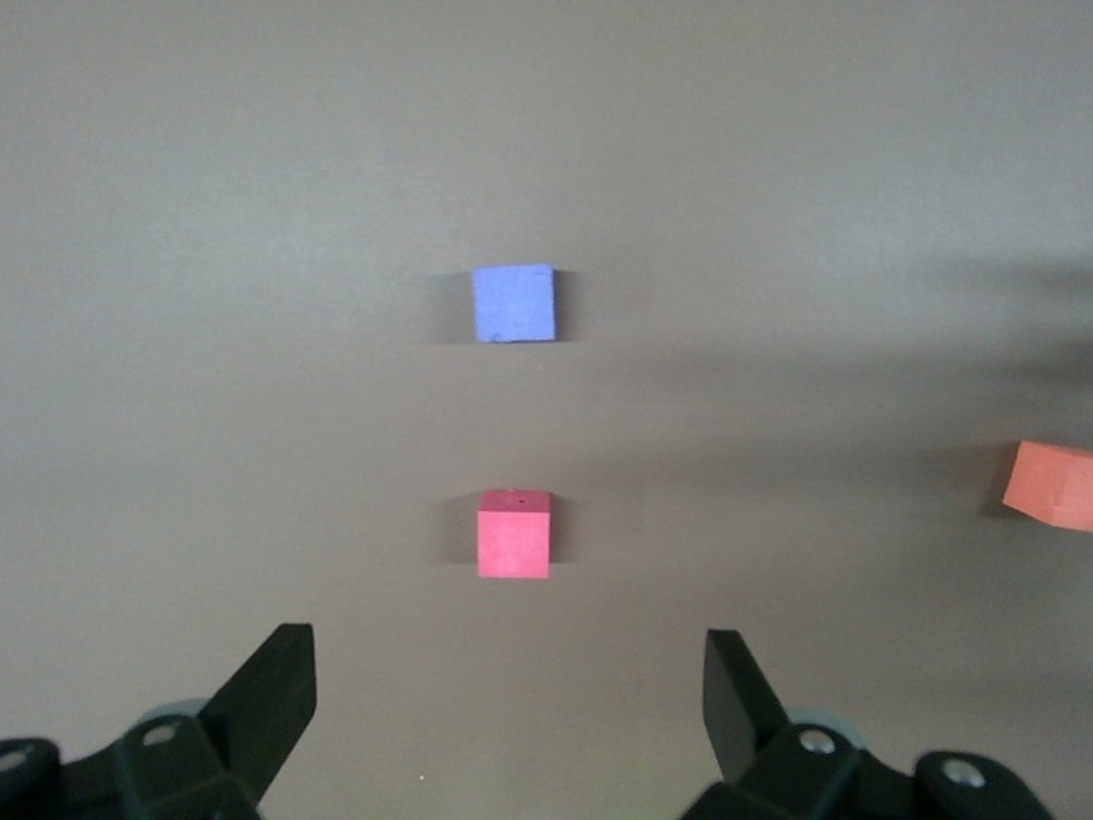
Is the pinkish-red cube seen at <514, 535>'s width under 27 millimetres? (Y/N) N
Please estimate how far the orange block seen at <1046, 484> lies from the blue-purple cube seen at <514, 306>. Just about 487 millimetres.
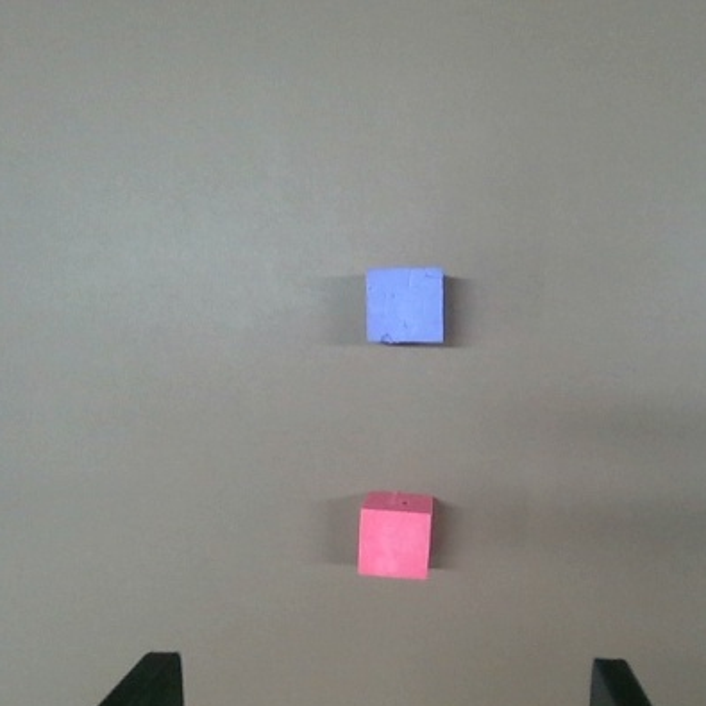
Please estimate how far the pinkish-red cube seen at <394, 533> lies from the blue-purple cube seen at <404, 304>. Just about 191 millimetres.
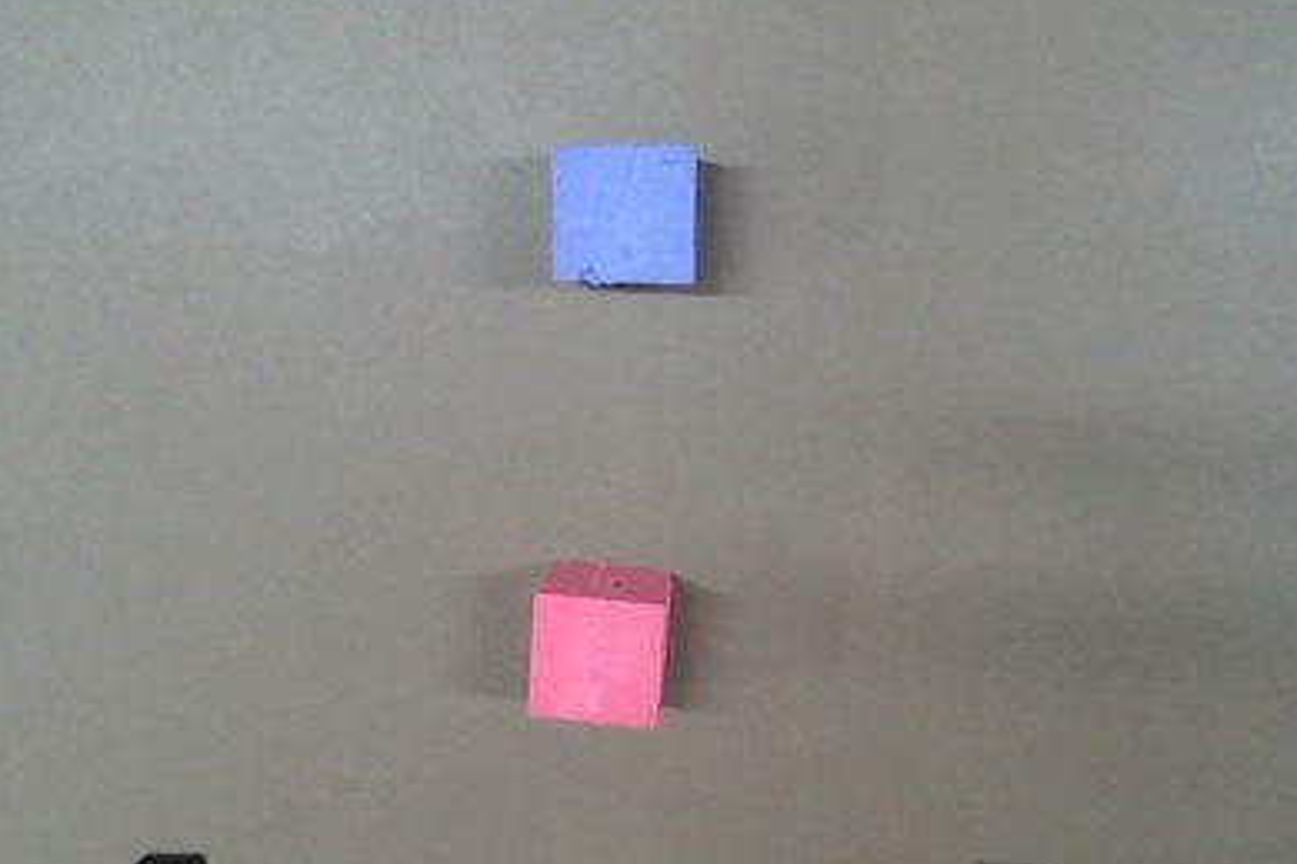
Please estimate how far the pinkish-red cube seen at <601, 645> lies from the blue-purple cube seen at <621, 215>. Just about 192 millimetres.
